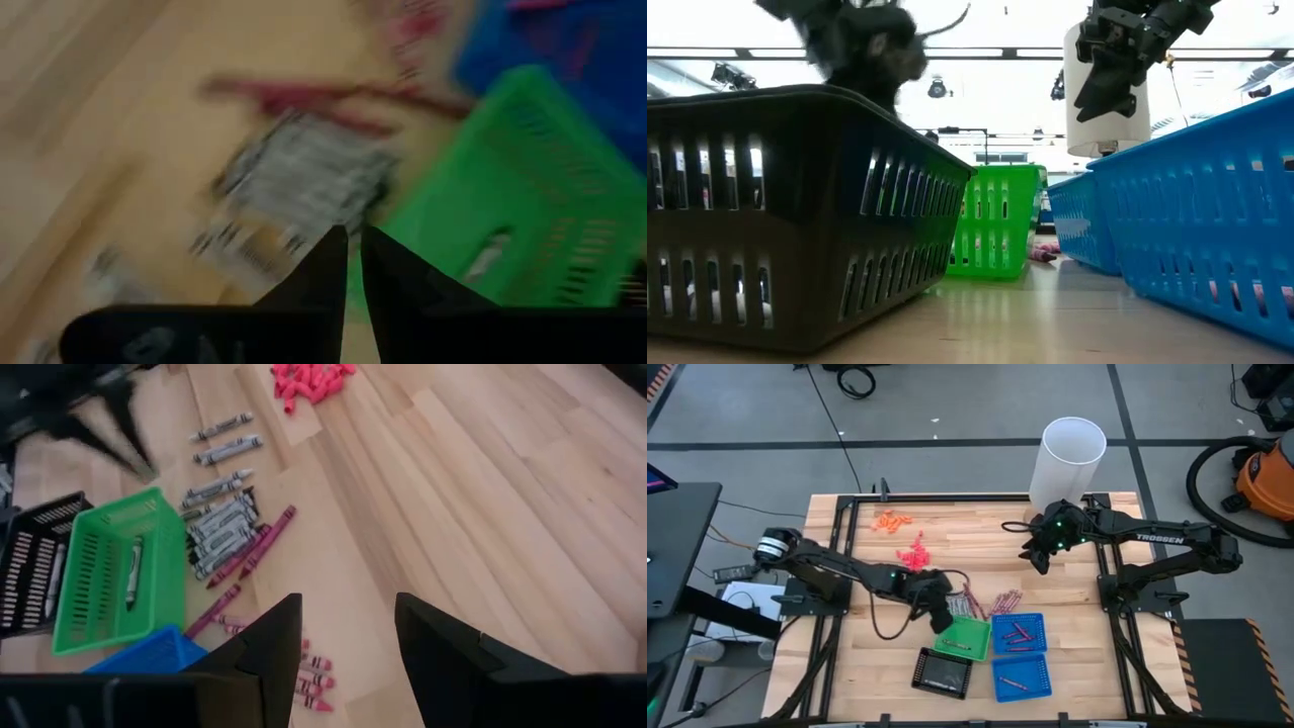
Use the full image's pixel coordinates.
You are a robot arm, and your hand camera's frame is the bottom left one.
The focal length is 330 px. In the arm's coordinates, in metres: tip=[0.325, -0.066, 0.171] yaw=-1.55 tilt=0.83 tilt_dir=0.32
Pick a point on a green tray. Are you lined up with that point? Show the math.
Green tray: pixel (101, 570)
Spot straight below the gripper: (401, 659)
Error right in the picture ≈ -0.316 m
Error up in the picture ≈ 0.098 m
Picture right, in the arm's axes = (cos(yaw), sin(yaw)) = (cos(-1.55), sin(-1.55)) = (0.021, -1.000)
Picture up, in the arm's axes = (-sin(yaw), cos(yaw)) = (1.000, 0.021)
Move = error right × picture right + error up × picture up = -0.316 × (0.021, -1.000) + 0.098 × (1.000, 0.021) = (0.091, 0.318) m
New position = tip + move = (0.325, -0.066) + (0.091, 0.318) = (0.416, 0.252) m
Length of the move = √(0.091² + 0.318²) = 0.331 m
Lined up (within 0.02 m)? 0.331 ≥ 0.02, so no
